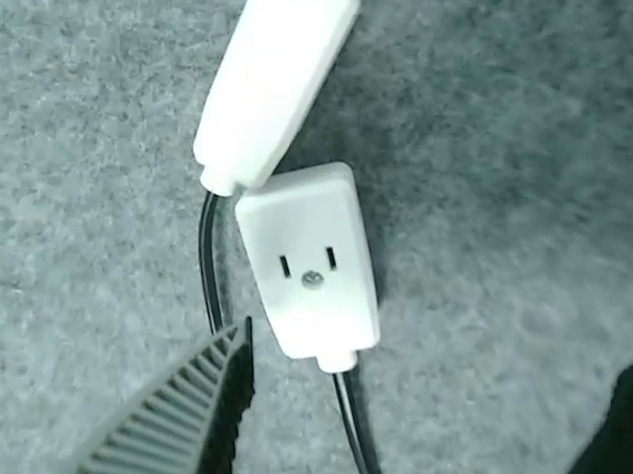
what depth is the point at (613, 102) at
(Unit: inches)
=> ~5.1 in.
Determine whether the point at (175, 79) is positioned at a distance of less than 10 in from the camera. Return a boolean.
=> True
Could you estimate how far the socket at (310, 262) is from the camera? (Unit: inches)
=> ~4.9 in.
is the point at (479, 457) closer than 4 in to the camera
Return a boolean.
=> False
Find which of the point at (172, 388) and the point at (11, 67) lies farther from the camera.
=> The point at (11, 67).
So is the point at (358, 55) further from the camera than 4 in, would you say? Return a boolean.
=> True
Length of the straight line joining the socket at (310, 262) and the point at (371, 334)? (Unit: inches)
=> ~1.0 in.
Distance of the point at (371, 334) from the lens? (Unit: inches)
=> ~5.3 in.
